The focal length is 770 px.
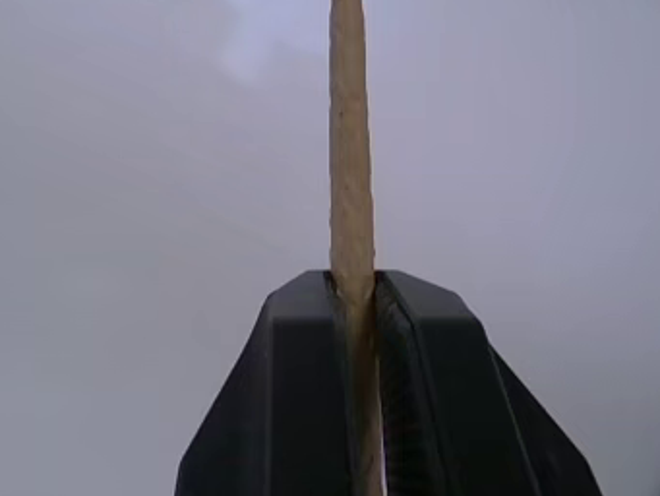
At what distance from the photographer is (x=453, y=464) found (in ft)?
0.214

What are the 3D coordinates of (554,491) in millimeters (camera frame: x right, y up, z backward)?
(19, -21, -66)

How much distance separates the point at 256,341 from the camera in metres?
0.077

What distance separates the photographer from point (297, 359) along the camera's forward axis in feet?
0.236

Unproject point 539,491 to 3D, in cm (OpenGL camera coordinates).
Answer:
(1.7, -2.0, -6.5)

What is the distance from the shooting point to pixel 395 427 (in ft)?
0.251

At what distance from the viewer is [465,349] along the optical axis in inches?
2.97

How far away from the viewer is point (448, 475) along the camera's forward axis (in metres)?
0.065

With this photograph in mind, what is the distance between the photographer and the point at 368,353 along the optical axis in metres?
0.090

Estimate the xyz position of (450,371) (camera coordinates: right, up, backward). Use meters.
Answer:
(0.011, -0.011, -0.073)

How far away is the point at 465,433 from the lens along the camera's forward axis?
2.67 inches

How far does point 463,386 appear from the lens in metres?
0.072
